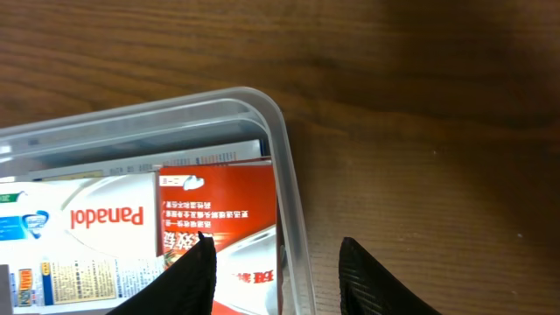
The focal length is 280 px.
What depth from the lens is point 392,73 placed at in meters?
0.21

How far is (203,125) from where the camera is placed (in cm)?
22.1

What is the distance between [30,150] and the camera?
0.24m

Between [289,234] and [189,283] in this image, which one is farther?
[289,234]

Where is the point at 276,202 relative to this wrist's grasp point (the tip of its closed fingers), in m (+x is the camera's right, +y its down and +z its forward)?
(-0.001, -0.011, 0.055)

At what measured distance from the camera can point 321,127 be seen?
216 millimetres

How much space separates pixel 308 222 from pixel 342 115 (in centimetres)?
8.4

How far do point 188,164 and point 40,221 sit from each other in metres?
0.09

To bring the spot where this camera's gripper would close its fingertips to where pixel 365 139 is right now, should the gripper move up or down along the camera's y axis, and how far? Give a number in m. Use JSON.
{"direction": "up", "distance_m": 0.047}

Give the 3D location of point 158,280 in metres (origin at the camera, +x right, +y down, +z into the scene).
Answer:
(-0.030, 0.031, 0.071)

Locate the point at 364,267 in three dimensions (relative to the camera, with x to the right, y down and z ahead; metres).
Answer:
(0.022, 0.029, 0.073)

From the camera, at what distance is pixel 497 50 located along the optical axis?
0.680ft

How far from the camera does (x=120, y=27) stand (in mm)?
235

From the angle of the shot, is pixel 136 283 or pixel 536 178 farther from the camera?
pixel 536 178

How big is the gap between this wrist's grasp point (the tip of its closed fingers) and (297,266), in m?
0.13

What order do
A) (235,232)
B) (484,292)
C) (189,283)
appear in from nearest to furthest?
(189,283)
(235,232)
(484,292)

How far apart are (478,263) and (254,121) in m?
0.19

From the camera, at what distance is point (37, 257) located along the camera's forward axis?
0.557ft

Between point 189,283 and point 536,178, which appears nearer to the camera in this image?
point 189,283

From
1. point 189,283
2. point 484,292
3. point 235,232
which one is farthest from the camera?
point 484,292

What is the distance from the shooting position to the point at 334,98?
0.22m

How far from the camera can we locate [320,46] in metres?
0.22

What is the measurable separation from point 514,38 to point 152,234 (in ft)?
0.93

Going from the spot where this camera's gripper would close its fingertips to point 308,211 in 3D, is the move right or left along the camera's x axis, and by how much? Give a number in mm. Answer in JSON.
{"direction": "right", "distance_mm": 23}

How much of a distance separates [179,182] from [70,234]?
7.5 centimetres

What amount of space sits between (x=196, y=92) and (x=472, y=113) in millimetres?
209

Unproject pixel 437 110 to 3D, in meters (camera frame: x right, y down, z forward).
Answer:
(0.119, -0.034, 0.209)
